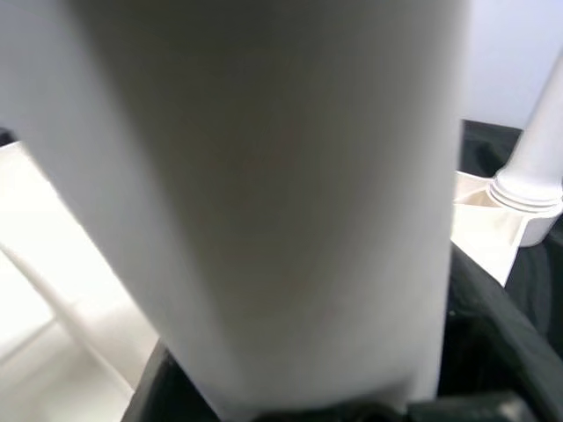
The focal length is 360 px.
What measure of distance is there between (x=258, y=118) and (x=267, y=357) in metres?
0.04

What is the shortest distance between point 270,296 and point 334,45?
36 millimetres

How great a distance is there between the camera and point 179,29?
0.04 meters

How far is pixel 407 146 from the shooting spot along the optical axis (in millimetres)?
51

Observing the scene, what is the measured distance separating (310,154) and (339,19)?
16mm

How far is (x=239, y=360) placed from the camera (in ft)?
0.20

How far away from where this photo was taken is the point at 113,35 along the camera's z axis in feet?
0.13

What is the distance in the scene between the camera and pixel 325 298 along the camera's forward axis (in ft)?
0.18

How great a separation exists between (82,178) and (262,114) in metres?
0.03

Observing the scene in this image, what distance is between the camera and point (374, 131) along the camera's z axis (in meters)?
0.05

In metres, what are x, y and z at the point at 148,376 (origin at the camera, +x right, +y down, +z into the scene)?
(-0.025, 0.032, 0.067)

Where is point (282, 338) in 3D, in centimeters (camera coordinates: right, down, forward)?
(0.0, 2.1, 5.8)

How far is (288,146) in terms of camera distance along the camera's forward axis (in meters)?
0.04

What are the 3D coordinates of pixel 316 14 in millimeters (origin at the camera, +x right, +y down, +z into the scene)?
(4, -21, 39)

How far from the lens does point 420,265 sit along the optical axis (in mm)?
60

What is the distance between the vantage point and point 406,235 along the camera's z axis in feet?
0.18

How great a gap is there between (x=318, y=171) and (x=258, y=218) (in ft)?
0.03
